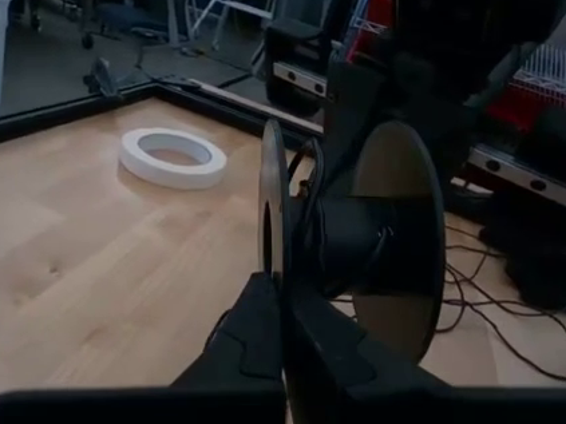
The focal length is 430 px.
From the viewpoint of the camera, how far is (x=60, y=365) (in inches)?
8.60

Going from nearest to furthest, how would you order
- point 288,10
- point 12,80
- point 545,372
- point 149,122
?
point 545,372 < point 149,122 < point 12,80 < point 288,10

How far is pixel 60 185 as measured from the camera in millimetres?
365

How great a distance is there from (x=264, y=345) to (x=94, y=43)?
4.280m

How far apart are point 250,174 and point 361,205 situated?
0.391 metres

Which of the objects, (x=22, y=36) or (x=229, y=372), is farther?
(x=22, y=36)

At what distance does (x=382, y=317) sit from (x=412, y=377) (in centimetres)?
6.8

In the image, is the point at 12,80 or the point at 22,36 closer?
the point at 12,80

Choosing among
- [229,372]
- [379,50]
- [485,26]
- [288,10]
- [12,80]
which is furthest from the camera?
[288,10]

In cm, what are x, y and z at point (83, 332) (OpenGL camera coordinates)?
(-11.6, -7.0, -24.1)

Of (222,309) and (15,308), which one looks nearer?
(15,308)

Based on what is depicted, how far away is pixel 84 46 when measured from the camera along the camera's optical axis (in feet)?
12.107

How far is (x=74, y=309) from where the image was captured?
25.3cm

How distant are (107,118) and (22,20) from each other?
4.050 meters

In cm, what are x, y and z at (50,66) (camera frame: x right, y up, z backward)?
(-167.7, 105.2, -298.7)

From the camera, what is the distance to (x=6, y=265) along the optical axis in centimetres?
26.4

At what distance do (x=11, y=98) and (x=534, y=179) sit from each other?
275.7 centimetres

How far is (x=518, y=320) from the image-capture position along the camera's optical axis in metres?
0.413

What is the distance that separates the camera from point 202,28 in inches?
194.67

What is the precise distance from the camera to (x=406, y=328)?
11.5 cm

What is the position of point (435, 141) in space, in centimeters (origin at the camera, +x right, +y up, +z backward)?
(7.0, 3.3, -20.8)

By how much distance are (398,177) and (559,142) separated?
11.0cm

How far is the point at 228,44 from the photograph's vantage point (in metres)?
4.695
